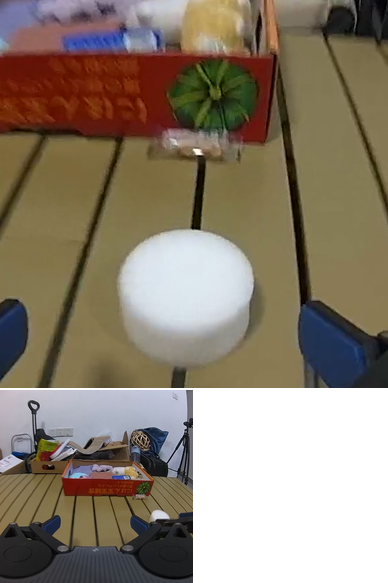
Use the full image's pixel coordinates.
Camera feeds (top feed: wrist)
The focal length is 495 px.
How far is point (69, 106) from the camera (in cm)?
34.2
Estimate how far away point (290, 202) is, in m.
0.295
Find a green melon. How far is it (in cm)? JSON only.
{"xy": [212, 97], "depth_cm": 32.1}
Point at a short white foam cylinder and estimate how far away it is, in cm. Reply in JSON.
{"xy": [187, 303], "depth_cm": 20.2}
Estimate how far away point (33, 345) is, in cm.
22.5
